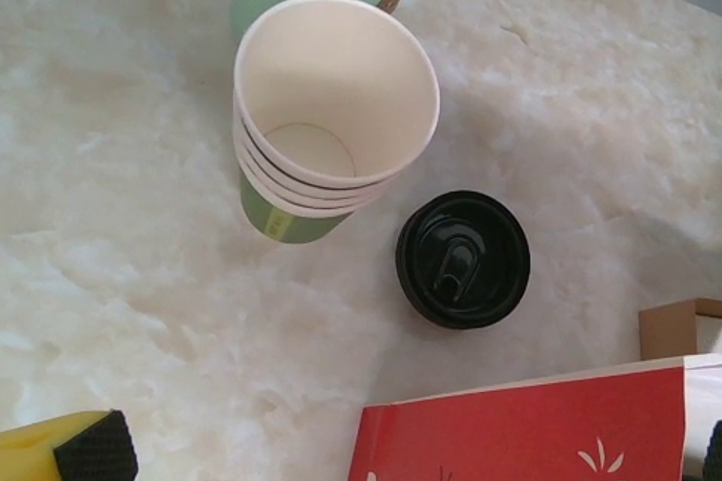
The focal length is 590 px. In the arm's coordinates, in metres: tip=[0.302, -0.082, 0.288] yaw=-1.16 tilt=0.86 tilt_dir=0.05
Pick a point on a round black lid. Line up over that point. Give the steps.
Round black lid: at (462, 253)
Going straight down, the gripper lands at: (241, 435)
Offset right in the image ~ 0.131 m
Offset up in the image ~ 0.118 m
Image right, in the arm's axes = (cos(yaw), sin(yaw)) = (cos(-1.16), sin(-1.16)) = (0.399, -0.917)
Image up, in the arm's axes = (-sin(yaw), cos(yaw)) = (0.917, 0.399)
Move = offset right * image right + offset up * image up = 0.131 * (0.399, -0.917) + 0.118 * (0.917, 0.399) = (0.160, -0.073) m
New position = tip + move = (0.302, -0.082) + (0.160, -0.073) = (0.462, -0.155) m
Distance to move = sqrt(0.160**2 + (-0.073)**2) = 0.176 m
Lined up to begin with (within 0.02 m)? 0.176 >= 0.02, so no
